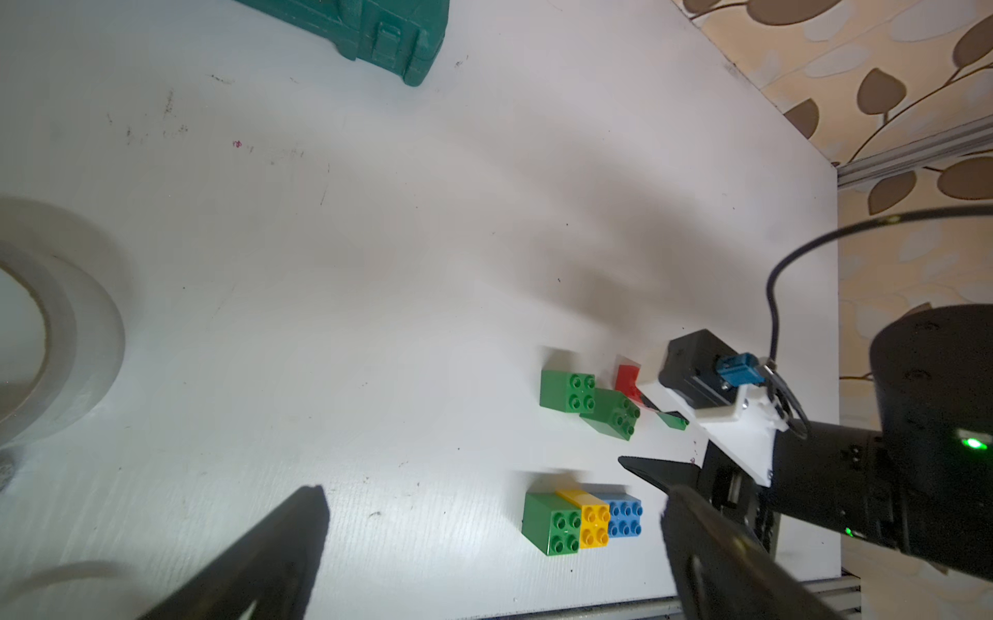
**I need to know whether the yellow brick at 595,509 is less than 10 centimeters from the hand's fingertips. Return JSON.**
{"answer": false}

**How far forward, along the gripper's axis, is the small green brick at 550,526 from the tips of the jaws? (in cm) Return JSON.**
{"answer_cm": 10.7}

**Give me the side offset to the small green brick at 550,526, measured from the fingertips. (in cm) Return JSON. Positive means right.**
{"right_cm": 4.3}

